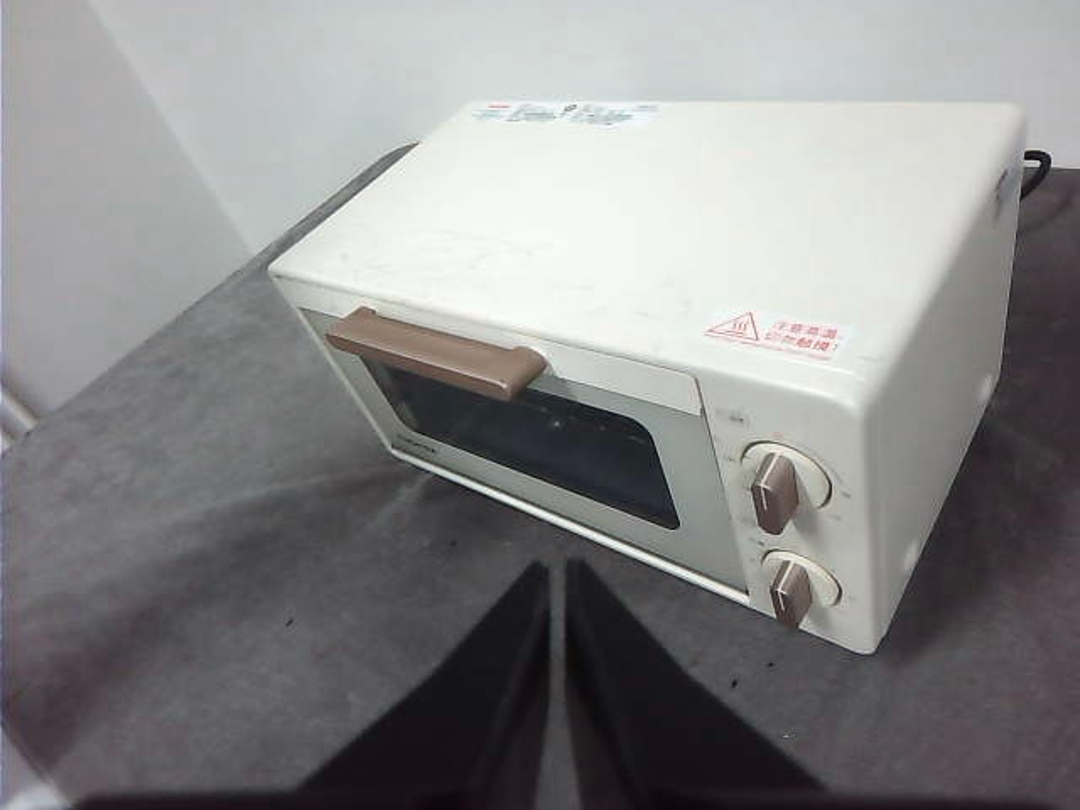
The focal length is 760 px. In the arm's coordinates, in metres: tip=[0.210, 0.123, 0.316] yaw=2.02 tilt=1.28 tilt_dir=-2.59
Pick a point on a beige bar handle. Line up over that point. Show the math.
Beige bar handle: at (496, 372)
Where the gripper would land: below the picture
Offset right in the picture ≈ -0.058 m
Offset up in the picture ≈ 0.200 m
Picture right, in the arm's axes = (cos(yaw), sin(yaw)) = (cos(2.02), sin(2.02)) = (-0.434, 0.901)
Picture up, in the arm's axes = (-sin(yaw), cos(yaw)) = (-0.901, -0.434)
Move = offset right · picture right + offset up · picture up = -0.058 · (-0.434, 0.901) + 0.200 · (-0.901, -0.434) = (-0.155, -0.139) m
New position = tip + move = (0.210, 0.123) + (-0.155, -0.139) = (0.055, -0.016) m
Length of the move = √((-0.155)² + (-0.139)²) = 0.208 m
Already lined up (within 0.02 m)? 0.208 ≥ 0.02, so no
